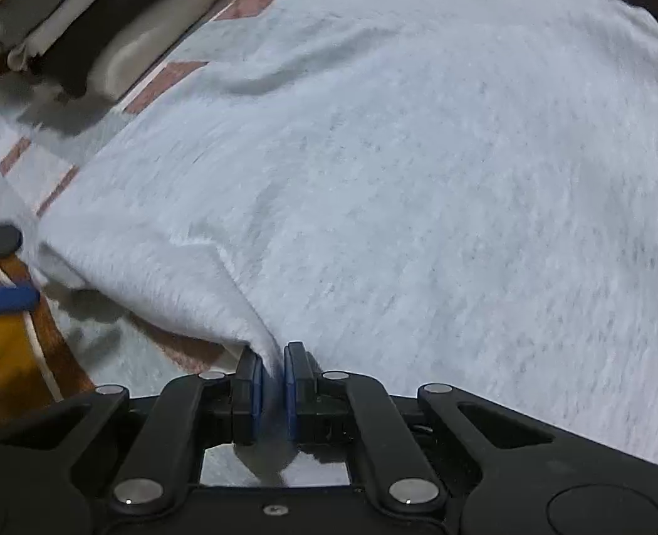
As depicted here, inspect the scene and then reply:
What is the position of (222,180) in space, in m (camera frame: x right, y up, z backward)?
(-0.054, 0.044, -0.231)

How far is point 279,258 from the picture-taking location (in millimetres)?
192

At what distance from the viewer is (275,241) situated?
0.647 ft

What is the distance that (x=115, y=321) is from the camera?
21.7cm

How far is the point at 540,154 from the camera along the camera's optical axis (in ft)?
0.550

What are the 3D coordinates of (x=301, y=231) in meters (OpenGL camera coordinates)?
(-0.012, 0.015, -0.195)

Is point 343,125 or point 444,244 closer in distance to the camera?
point 444,244

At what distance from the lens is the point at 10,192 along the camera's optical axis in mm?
399

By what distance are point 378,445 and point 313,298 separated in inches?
4.17

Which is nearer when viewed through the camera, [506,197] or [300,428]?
[300,428]

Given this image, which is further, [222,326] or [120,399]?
[222,326]

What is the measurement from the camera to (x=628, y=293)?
128mm

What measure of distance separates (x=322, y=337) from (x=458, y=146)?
0.096 meters

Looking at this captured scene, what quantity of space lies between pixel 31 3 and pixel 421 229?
373mm

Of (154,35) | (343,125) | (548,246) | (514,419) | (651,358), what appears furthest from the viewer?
(154,35)

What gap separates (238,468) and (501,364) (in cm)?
8.8

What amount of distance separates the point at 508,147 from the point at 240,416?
0.146 m

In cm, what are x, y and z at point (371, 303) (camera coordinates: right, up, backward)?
(1.5, -1.3, -16.6)

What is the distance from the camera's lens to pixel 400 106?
211 mm

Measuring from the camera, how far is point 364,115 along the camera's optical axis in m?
0.217

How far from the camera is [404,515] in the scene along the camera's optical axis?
55 mm

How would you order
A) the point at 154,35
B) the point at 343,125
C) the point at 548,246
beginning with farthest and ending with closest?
1. the point at 154,35
2. the point at 343,125
3. the point at 548,246

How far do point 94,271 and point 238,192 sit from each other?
7.8 cm
